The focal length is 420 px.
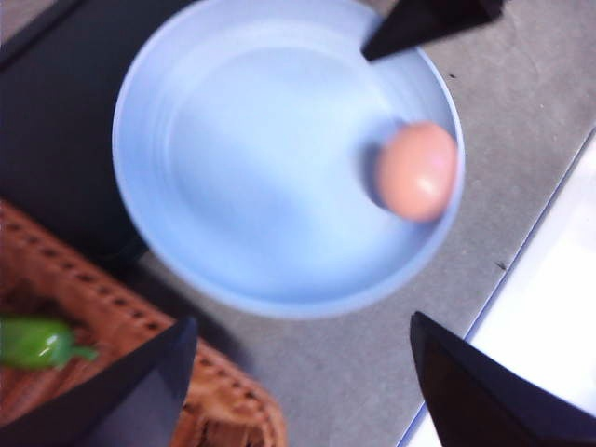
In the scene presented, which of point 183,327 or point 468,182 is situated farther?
point 468,182

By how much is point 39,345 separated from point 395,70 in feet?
0.854

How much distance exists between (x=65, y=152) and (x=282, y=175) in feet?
0.489

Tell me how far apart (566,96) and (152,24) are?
0.352m

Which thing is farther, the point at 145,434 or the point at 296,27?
the point at 296,27

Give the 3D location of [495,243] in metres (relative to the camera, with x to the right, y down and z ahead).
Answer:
(0.149, 0.017, 0.342)

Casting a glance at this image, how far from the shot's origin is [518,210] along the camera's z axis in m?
0.350

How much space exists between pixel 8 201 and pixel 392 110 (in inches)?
10.11

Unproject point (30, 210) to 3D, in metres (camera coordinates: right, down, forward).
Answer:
(-0.182, -0.008, 0.276)

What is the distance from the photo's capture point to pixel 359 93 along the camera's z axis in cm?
27.8

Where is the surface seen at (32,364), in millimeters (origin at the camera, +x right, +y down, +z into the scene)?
(-152, 78, 232)

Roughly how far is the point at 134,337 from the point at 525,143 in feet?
1.100

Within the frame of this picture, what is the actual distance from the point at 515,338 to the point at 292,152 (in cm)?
22.6

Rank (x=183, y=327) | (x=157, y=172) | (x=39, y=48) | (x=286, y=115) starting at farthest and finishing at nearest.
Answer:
(x=39, y=48) → (x=286, y=115) → (x=157, y=172) → (x=183, y=327)

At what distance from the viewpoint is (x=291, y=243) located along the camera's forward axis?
26.0 centimetres

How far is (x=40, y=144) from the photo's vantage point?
283 millimetres

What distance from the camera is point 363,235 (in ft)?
0.887

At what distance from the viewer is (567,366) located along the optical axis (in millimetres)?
334

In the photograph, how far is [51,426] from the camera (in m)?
0.071

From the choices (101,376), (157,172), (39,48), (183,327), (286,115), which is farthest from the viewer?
(39,48)

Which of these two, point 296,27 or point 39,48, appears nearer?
point 296,27

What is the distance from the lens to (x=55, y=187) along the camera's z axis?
281 millimetres

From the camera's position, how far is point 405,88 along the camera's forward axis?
27.0 cm
